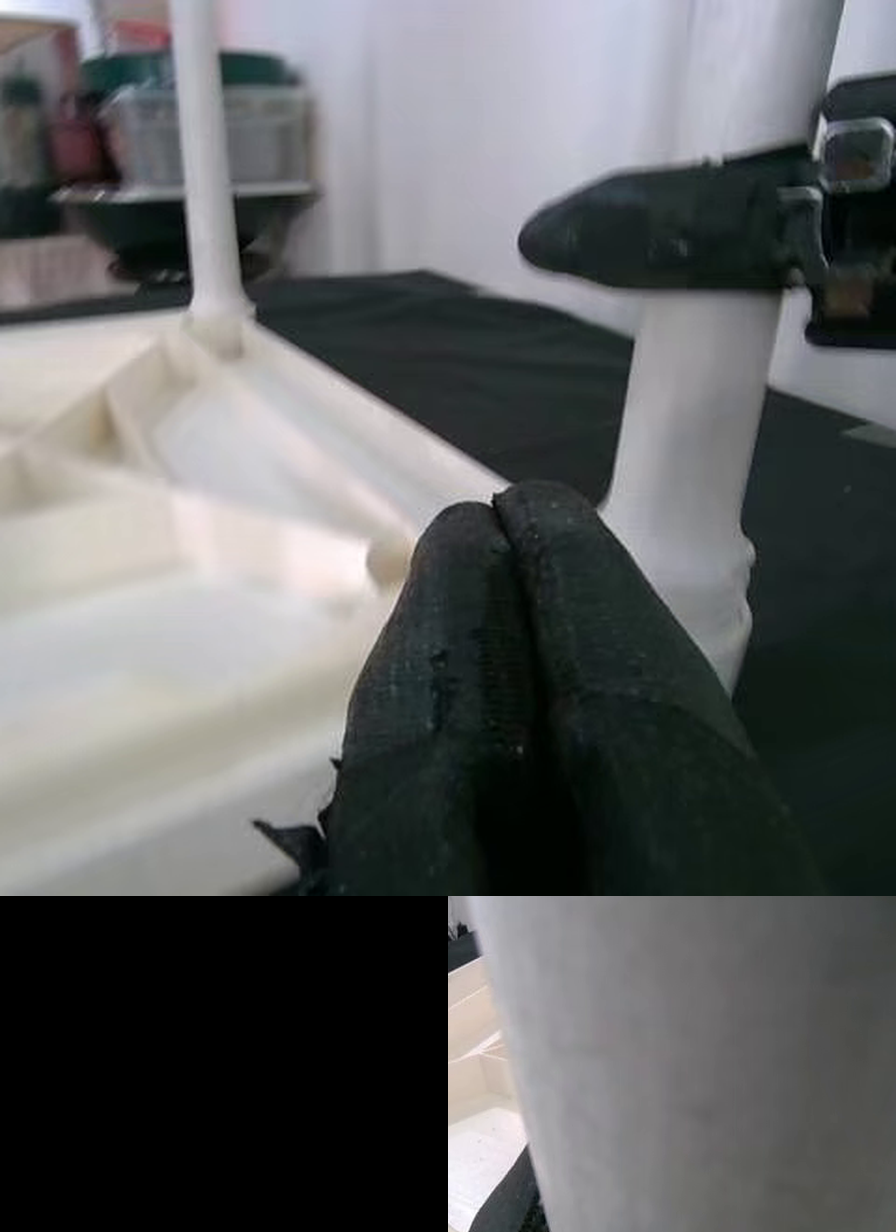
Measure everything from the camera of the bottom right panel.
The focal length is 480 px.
Compute the depth of the spot at pixel (762, 1182) in camera coordinates. Give it in centimetres.
5.2 cm or so.
Compute the depth of the leg seen at (718, 1031) in camera coordinates. Give it in centimetres.
4.5 cm or so.
Compute the depth of the spot at pixel (702, 1137) in camera coordinates. Give it in centimetres.
5.0 cm or so.
Compute the depth of the spot at pixel (472, 1101) in camera coordinates. Give it in centimetres.
26.8 cm or so.
Compute the depth of the spot at pixel (840, 1226) in camera coordinates. Give it in centimetres.
5.6 cm or so.
Compute the depth of the spot at pixel (623, 910) in camera coordinates. Give it in centimetres.
4.1 cm or so.
Is the spot at pixel (751, 921) out past 1.7 cm from the camera? (yes/no)
Yes
